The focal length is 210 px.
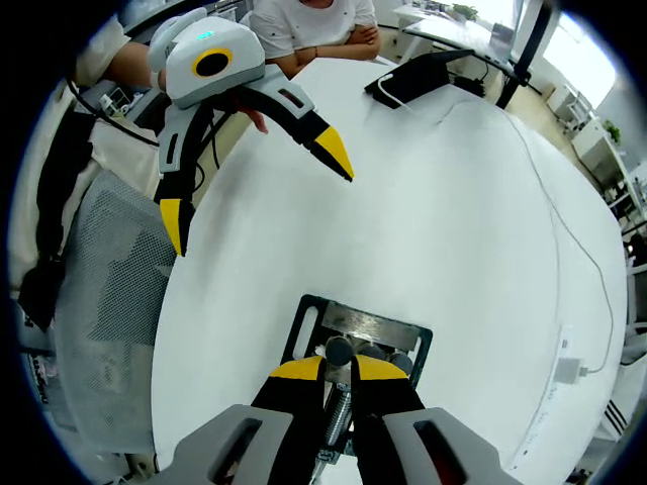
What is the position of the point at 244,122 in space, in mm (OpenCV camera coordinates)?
(-662, -977, 1236)

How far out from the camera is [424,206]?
0.232m

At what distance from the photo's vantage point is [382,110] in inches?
10.97

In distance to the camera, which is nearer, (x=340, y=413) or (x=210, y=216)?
(x=340, y=413)

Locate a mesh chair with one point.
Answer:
[112,304]

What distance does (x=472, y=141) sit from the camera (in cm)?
26.1

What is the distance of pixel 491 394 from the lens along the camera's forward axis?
0.168 meters

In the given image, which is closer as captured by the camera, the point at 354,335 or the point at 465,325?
the point at 354,335

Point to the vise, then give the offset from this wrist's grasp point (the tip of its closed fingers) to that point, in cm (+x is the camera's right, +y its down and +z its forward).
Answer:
(314, 318), offset (-2.4, -0.1, 7.7)

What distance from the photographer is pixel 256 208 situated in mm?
238

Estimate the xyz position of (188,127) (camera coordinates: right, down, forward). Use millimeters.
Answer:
(-109, -97, 110)

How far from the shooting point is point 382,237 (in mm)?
223

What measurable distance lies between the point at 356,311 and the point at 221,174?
256 millimetres

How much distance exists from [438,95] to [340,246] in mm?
373

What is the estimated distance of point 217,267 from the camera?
0.222 metres

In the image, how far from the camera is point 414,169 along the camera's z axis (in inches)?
9.68

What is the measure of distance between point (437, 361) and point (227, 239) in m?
0.270

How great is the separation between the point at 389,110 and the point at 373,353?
34.0 cm

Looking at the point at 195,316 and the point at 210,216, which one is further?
the point at 210,216
